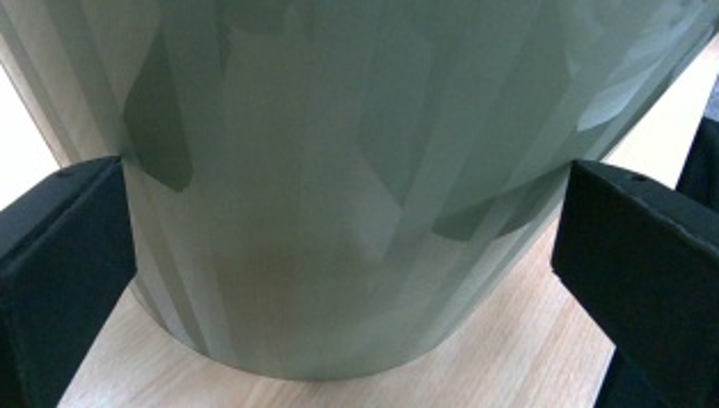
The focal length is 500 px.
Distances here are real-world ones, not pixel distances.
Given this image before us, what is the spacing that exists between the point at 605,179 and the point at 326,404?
11.3 centimetres

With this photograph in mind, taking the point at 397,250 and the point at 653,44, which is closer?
the point at 653,44

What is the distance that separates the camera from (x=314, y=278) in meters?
0.117

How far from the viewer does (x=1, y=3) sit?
3.16 inches

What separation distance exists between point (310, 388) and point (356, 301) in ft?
0.178

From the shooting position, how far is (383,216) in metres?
0.102

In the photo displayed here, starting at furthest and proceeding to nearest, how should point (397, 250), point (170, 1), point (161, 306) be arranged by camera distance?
1. point (161, 306)
2. point (397, 250)
3. point (170, 1)

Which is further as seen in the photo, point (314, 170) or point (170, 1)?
point (314, 170)

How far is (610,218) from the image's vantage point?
3.47 inches

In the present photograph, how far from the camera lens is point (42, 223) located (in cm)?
6.8

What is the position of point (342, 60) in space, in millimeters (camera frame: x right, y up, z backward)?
(-3, 21, -73)

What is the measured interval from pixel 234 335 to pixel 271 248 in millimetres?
49

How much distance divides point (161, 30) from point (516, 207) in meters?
0.071

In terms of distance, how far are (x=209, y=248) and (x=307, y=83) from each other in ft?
0.174

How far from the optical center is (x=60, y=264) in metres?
0.070

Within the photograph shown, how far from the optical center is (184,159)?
0.092 meters

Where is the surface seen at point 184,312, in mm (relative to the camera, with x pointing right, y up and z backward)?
(-52, -32, -144)

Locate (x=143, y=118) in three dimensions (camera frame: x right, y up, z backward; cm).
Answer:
(-3.9, 1.6, -8.7)

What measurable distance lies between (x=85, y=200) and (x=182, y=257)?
34mm

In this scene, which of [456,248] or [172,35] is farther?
[456,248]

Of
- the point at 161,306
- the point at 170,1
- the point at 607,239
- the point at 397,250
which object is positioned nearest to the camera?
the point at 170,1

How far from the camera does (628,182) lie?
0.289 feet

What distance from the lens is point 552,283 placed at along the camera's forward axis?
0.675 feet
